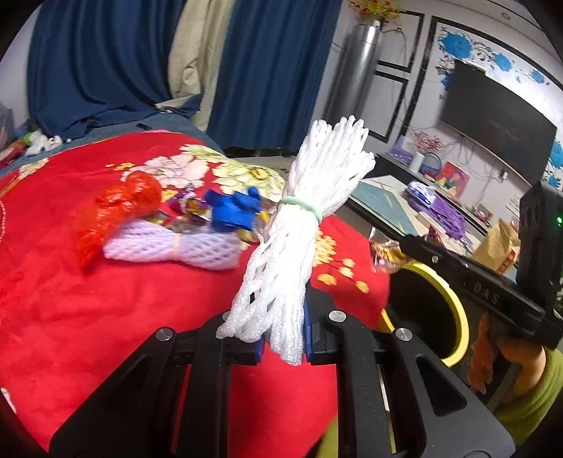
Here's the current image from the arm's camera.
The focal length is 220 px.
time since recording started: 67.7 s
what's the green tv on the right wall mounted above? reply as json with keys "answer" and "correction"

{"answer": "a cluttered shelf or table", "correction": "the tv is black, not green"}

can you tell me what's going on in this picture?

a black gripper holds a bundle of white netted material over a bed with a red floral cover, with more bundled netting on the bed and a tv on the wall to the right.

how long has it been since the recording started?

67.7 s

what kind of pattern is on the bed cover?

flowers

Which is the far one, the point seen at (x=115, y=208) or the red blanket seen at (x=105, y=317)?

The more distant is the point seen at (x=115, y=208).

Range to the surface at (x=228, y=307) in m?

0.19 m.

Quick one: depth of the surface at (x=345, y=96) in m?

About 1.93 m from the camera.

